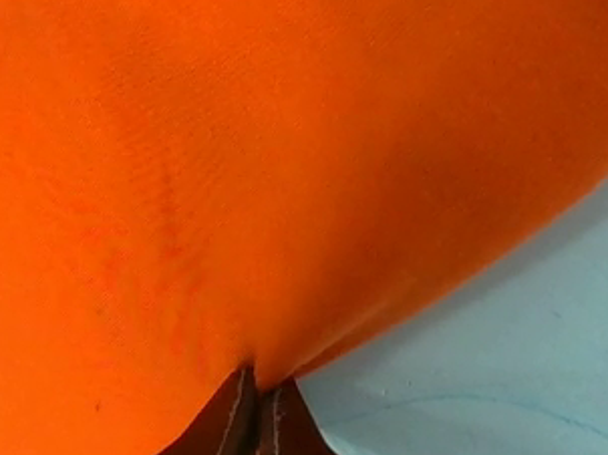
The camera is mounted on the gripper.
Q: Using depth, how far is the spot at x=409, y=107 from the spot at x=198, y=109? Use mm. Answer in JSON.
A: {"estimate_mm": 37}
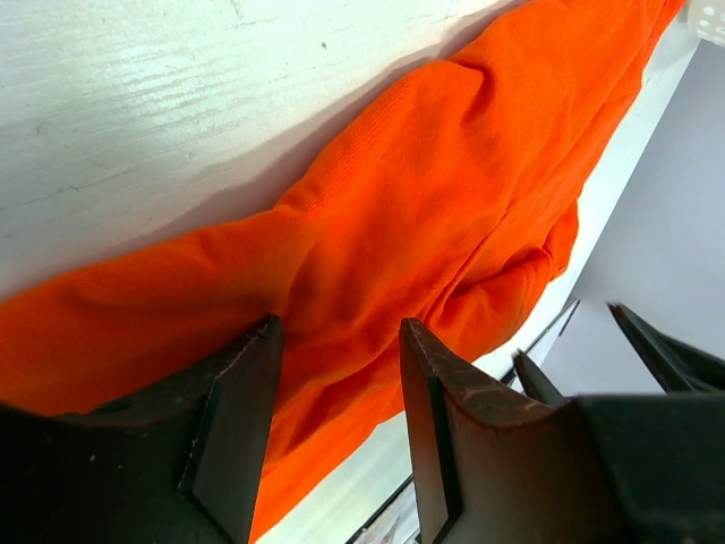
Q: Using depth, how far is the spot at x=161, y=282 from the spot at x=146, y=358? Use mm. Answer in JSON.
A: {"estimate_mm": 22}
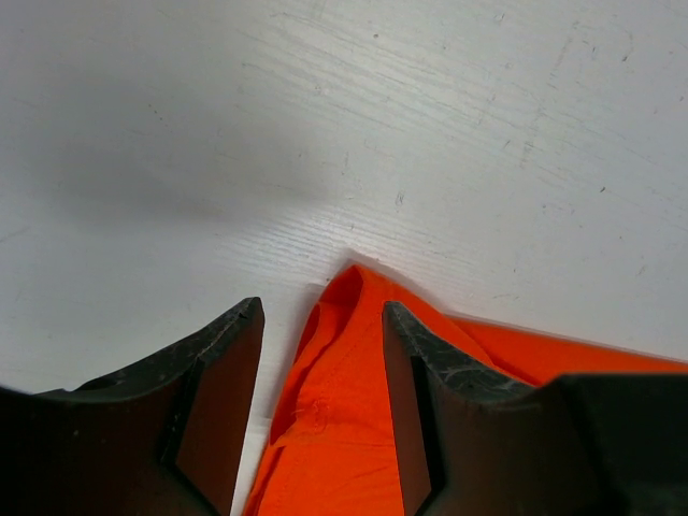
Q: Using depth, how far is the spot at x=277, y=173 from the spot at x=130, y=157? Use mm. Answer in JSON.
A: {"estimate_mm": 58}
